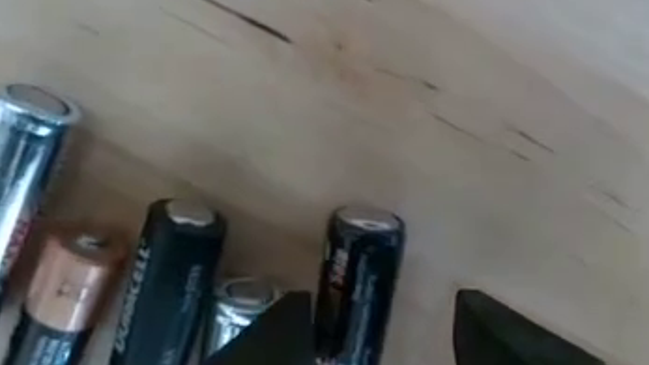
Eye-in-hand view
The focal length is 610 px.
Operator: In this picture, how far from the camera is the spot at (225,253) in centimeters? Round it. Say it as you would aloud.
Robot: eleven centimetres
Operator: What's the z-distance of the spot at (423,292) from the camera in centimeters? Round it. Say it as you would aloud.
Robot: twelve centimetres
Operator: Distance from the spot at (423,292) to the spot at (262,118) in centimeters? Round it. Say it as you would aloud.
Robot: four centimetres
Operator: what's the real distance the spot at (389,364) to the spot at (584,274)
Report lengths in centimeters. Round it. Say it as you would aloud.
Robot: four centimetres
